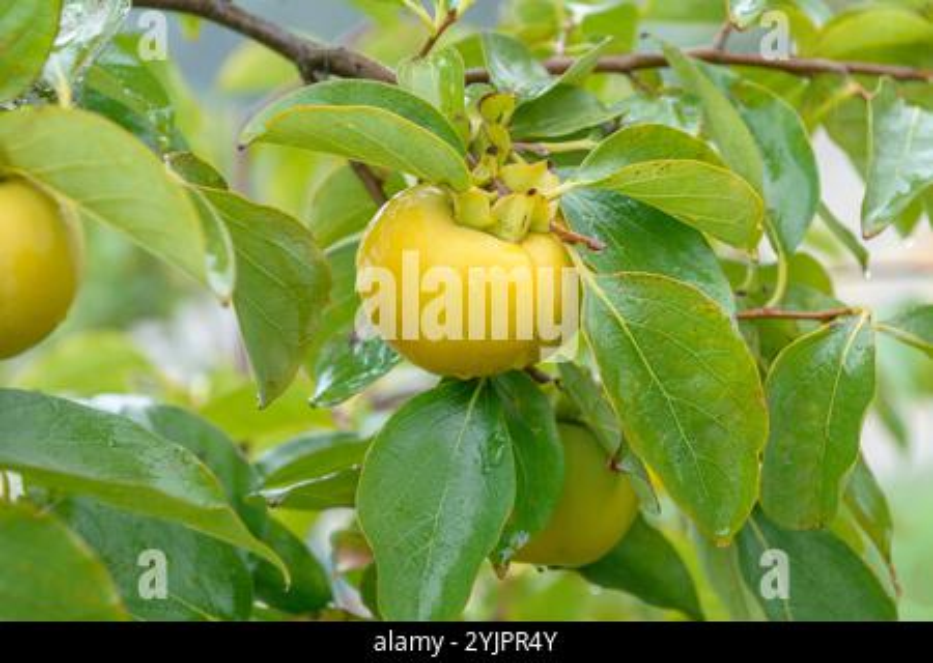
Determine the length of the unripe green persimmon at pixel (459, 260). 68 mm
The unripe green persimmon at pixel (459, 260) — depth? 686 mm
